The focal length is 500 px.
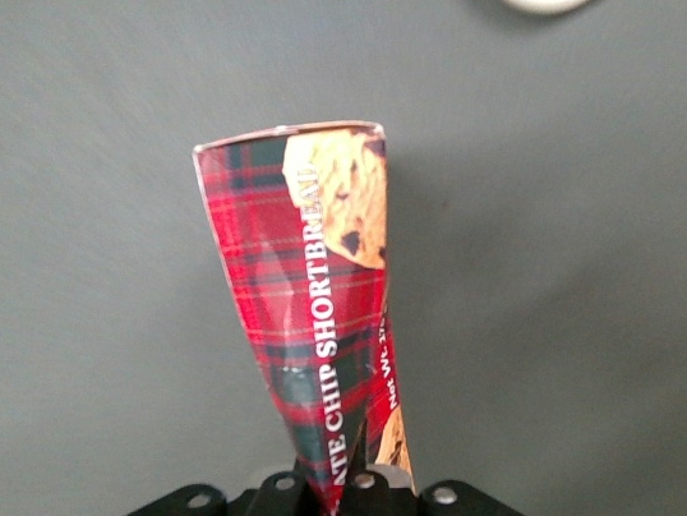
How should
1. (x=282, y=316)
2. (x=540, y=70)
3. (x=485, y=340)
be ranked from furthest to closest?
(x=485, y=340)
(x=540, y=70)
(x=282, y=316)

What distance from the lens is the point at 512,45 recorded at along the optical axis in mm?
221

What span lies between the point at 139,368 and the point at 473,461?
0.179 metres

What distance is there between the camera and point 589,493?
25.9 centimetres

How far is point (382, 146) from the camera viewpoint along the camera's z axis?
112 mm

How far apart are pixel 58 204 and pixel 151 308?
2.49 inches

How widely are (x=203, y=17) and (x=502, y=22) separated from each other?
0.131 metres

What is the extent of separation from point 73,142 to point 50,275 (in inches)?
2.53

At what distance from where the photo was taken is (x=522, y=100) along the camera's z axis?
0.225m

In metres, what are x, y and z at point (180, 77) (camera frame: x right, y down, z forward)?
(-0.072, -0.080, 0.226)

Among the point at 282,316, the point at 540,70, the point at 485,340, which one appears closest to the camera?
the point at 282,316

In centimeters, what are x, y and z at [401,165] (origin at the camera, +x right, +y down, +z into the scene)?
(2.7, -4.3, 23.1)

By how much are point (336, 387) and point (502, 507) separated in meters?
0.043

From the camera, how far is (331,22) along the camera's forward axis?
0.725 feet

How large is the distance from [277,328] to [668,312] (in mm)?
223

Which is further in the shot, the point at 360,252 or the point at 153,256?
the point at 153,256

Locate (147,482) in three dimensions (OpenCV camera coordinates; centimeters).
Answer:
(-10.4, 11.9, 26.2)

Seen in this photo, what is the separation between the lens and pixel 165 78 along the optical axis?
8.90 inches

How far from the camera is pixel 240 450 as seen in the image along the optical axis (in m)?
0.258

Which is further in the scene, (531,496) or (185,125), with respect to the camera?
(531,496)

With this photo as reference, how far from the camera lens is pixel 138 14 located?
0.222m

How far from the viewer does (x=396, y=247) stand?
238mm
